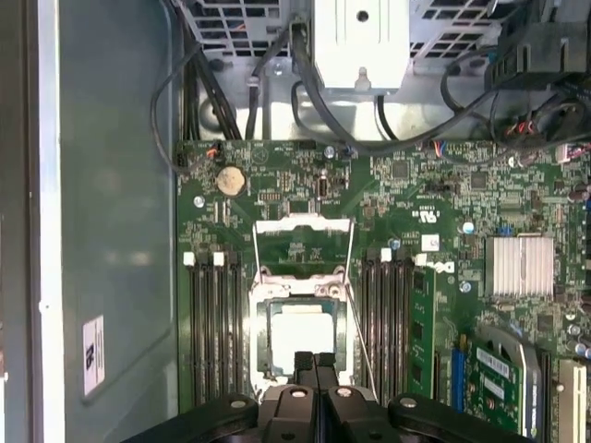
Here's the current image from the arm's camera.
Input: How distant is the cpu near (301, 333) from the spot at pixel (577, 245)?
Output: roughly 21.5 centimetres
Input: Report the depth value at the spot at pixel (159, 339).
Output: Close to 23.6 centimetres.
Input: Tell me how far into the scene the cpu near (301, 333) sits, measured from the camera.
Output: 26.0 centimetres, roughly.
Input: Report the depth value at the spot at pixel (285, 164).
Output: Depth: 26.6 centimetres.
